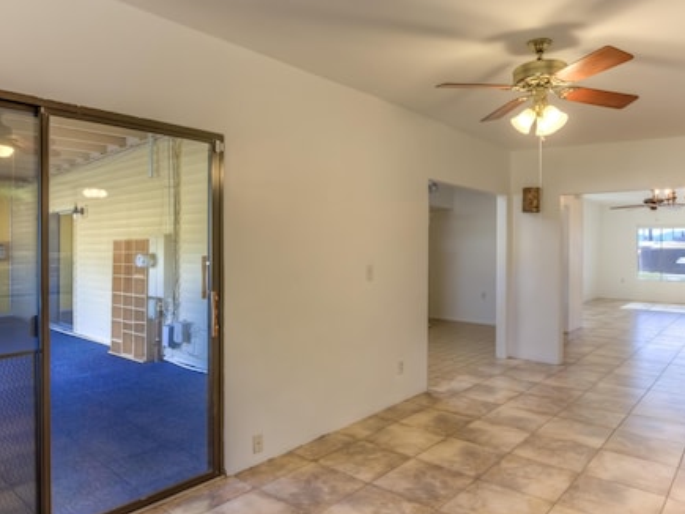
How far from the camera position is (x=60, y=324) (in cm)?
255

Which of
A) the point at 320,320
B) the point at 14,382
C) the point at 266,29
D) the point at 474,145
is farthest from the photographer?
the point at 474,145

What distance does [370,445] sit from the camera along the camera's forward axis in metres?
3.60

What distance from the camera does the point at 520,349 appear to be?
619cm

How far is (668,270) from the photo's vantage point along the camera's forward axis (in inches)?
488

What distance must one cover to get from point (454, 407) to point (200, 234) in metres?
2.74

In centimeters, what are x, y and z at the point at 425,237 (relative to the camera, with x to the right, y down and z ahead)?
(83, -19, 482)

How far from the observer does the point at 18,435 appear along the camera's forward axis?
7.82 feet

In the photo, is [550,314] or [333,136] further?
[550,314]

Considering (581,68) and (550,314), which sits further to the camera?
(550,314)

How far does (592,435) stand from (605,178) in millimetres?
3199

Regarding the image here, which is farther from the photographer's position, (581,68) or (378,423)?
(378,423)

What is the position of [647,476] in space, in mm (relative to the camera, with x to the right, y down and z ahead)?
(1967, 1413, 3049)

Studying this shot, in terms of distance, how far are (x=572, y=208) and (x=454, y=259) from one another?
7.55ft

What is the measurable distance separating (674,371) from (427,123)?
414cm

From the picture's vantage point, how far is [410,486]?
2.98 meters

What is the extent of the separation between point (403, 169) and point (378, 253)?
2.77 feet

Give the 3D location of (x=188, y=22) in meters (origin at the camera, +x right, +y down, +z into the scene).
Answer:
(-0.86, -1.32, 2.82)

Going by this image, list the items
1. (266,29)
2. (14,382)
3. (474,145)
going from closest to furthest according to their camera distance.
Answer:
(14,382) → (266,29) → (474,145)

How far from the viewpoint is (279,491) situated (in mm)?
2945

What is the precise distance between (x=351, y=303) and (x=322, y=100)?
5.22 ft

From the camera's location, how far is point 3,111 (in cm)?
231

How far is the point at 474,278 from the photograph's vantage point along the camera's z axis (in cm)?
914
